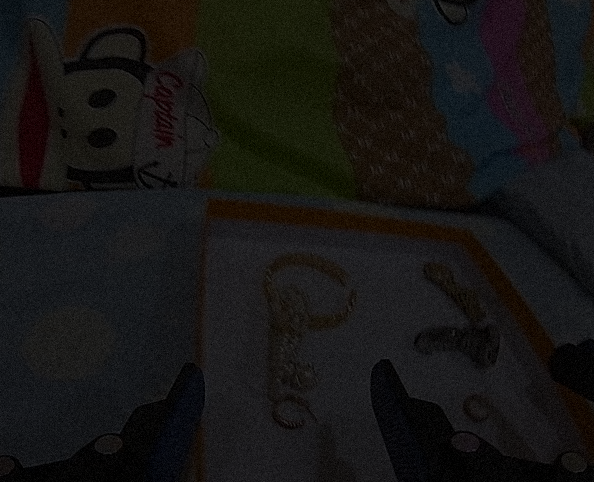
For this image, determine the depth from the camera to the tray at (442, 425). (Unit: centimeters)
8.1 cm
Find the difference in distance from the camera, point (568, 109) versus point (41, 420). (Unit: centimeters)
45.9 cm
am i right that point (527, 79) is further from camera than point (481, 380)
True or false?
True
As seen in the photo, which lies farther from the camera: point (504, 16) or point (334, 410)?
Point (504, 16)
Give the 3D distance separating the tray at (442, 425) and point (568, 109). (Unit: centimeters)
77.0 cm
